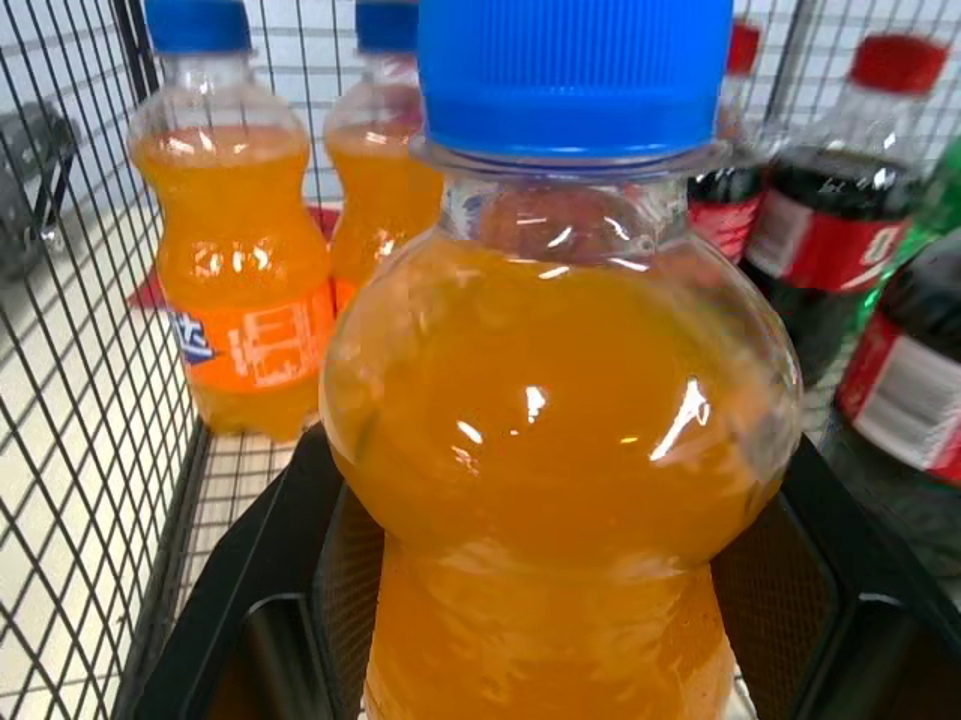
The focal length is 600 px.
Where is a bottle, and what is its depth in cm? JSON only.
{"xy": [221, 149], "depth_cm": 20.1}
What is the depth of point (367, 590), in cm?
7.5
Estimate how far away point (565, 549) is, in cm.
6.1
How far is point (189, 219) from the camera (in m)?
0.21
